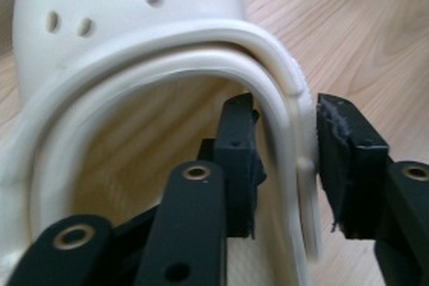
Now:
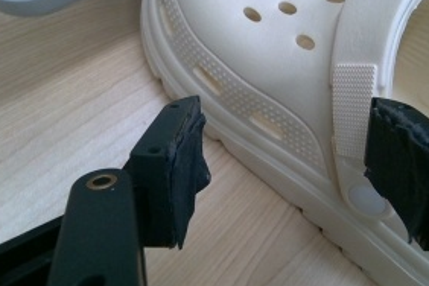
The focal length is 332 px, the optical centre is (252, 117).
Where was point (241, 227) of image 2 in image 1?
hidden
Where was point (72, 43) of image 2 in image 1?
out of view
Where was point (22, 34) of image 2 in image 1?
out of view
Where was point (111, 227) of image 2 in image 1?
on the gripper
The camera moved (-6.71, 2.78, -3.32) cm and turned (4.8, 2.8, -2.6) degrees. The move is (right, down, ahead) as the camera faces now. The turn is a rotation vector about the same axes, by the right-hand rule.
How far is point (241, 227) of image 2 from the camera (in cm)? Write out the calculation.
In image 1: hidden, so can't triangulate
Estimated depth ≈ 17.3 cm
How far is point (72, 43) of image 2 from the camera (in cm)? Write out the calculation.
In image 1: out of view, so can't triangulate
Estimated depth ≈ 18.3 cm
